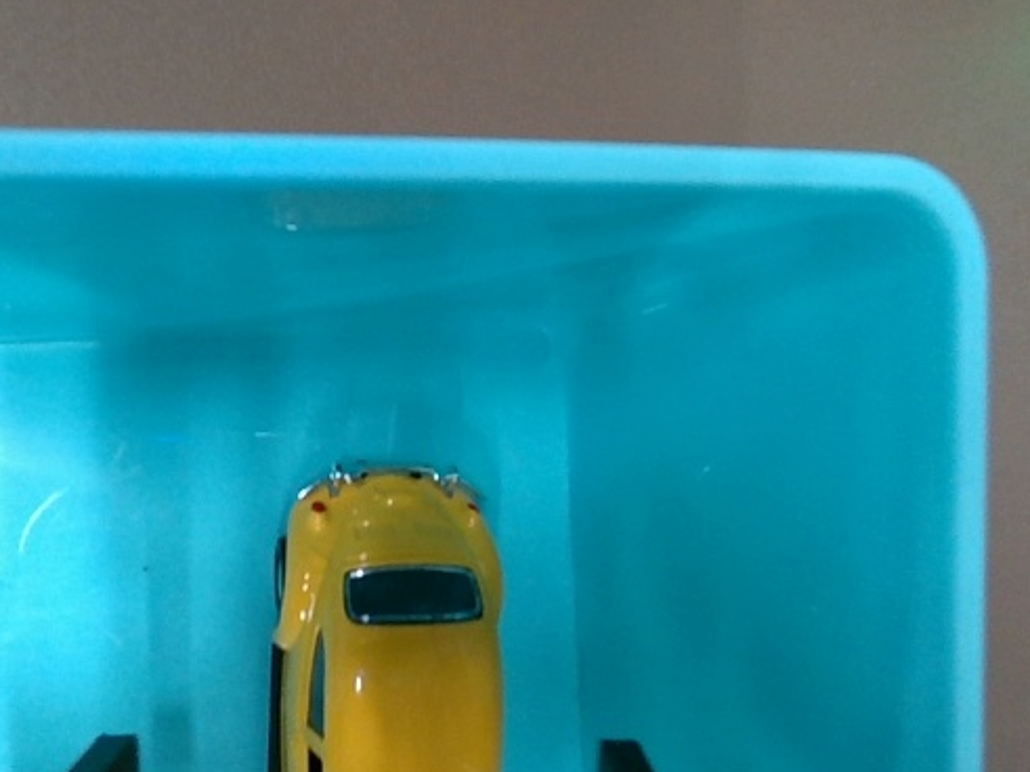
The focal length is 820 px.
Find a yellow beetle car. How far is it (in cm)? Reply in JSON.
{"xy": [384, 752], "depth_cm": 14.1}
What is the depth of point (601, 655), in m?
0.18
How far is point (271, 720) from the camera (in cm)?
16.4
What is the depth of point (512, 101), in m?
0.18
